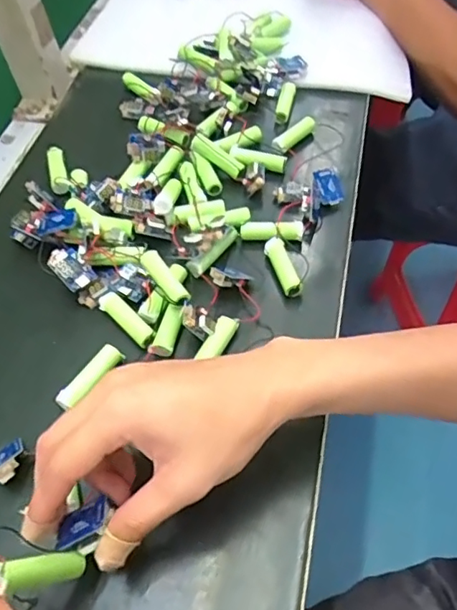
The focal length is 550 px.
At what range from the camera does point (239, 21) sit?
58.9 centimetres

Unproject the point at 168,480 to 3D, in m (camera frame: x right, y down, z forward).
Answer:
(-0.028, 0.084, 0.265)

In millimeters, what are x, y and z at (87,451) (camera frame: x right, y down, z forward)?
(-64, 67, 258)

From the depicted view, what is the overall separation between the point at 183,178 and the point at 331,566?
878 millimetres

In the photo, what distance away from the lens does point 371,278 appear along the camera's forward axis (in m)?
1.33

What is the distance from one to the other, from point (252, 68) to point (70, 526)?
0.46 metres

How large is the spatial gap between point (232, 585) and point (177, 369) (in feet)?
0.40

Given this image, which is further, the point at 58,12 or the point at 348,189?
the point at 58,12

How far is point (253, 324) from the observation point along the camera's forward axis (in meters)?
0.40

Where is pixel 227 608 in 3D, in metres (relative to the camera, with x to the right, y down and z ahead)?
(0.000, 0.161, 0.288)

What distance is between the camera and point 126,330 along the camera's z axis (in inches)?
15.71

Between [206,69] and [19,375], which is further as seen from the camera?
[206,69]

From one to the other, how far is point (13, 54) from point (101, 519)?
447mm

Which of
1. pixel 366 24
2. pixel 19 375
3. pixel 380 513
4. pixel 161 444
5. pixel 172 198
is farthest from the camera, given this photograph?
pixel 380 513

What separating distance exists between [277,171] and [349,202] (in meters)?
0.07

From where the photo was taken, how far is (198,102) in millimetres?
540

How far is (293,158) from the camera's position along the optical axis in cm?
50.0

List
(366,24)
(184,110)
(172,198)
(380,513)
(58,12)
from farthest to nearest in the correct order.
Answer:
(380,513) → (58,12) → (366,24) → (184,110) → (172,198)

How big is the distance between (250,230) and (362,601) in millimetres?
315

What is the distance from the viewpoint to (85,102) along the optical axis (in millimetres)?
587

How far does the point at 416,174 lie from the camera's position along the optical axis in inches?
30.29

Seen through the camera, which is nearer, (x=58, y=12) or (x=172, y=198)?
(x=172, y=198)

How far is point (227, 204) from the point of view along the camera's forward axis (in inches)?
19.07
